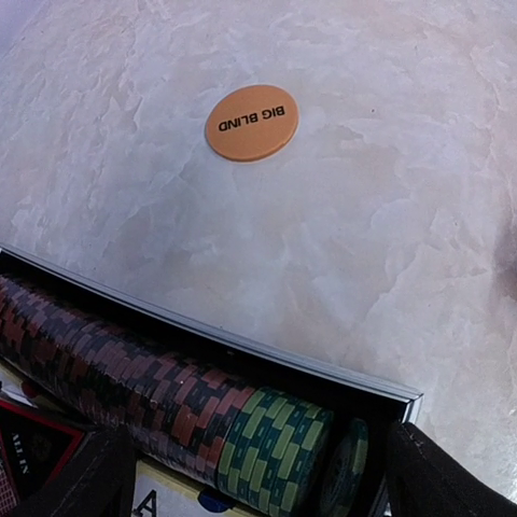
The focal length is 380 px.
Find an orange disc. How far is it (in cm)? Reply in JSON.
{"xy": [253, 123], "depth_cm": 18.6}
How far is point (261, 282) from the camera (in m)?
0.160
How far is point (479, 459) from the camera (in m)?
0.113
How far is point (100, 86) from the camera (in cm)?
23.9
